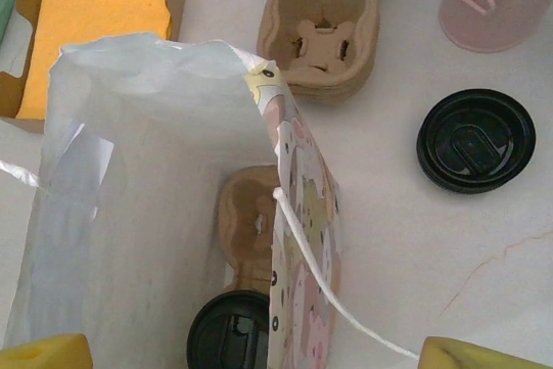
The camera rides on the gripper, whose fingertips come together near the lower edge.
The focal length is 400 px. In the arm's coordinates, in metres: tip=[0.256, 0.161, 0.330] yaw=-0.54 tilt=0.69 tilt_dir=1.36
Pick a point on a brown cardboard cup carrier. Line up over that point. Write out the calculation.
Brown cardboard cup carrier: at (246, 212)
Going straight down, the gripper lands at: (321, 313)
Gap right in the image ≈ -0.087 m
Gap up in the image ≈ 0.090 m
Image right, in the arm's axes = (cos(yaw), sin(yaw)) = (cos(-0.54), sin(-0.54)) = (0.858, -0.514)
Image up, in the arm's axes = (-sin(yaw), cos(yaw)) = (0.514, 0.858)
Move = gap right · image right + gap up · image up = -0.087 · (0.858, -0.514) + 0.090 · (0.514, 0.858) = (-0.028, 0.122) m
Target = tip + move = (0.256, 0.161) + (-0.028, 0.122) = (0.228, 0.283) m
Distance to move = √((-0.028)² + 0.122²) = 0.125 m
Lined up before the move (within 0.02 m)? 0.125 ≥ 0.02, so no
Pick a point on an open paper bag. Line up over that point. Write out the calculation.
Open paper bag: at (129, 170)
Going straight down, the gripper lands at: (321, 313)
Gap right in the image ≈ -0.118 m
Gap up in the image ≈ 0.089 m
Image right, in the arm's axes = (cos(yaw), sin(yaw)) = (cos(-0.54), sin(-0.54)) = (0.858, -0.514)
Image up, in the arm's axes = (-sin(yaw), cos(yaw)) = (0.514, 0.858)
Move = gap right · image right + gap up · image up = -0.118 · (0.858, -0.514) + 0.089 · (0.514, 0.858) = (-0.055, 0.137) m
Target = tip + move = (0.256, 0.161) + (-0.055, 0.137) = (0.201, 0.298) m
Distance to move = √((-0.055)² + 0.137²) = 0.148 m
Lined up before the move (within 0.02 m)? 0.148 ≥ 0.02, so no
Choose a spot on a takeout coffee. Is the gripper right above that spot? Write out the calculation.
Takeout coffee: at (236, 351)
Going straight down, the gripper lands at: (321, 313)
Gap right in the image ≈ -0.068 m
Gap up in the image ≈ -0.031 m
Image right, in the arm's axes = (cos(yaw), sin(yaw)) = (cos(-0.54), sin(-0.54)) = (0.858, -0.514)
Image up, in the arm's axes = (-sin(yaw), cos(yaw)) = (0.514, 0.858)
Move = gap right · image right + gap up · image up = -0.068 · (0.858, -0.514) + (-0.031) · (0.514, 0.858) = (-0.074, 0.008) m
Target = tip + move = (0.256, 0.161) + (-0.074, 0.008) = (0.182, 0.169) m
Distance to move = √((-0.074)² + 0.008²) = 0.074 m
Lined up (within 0.02 m)? 0.074 ≥ 0.02, so no
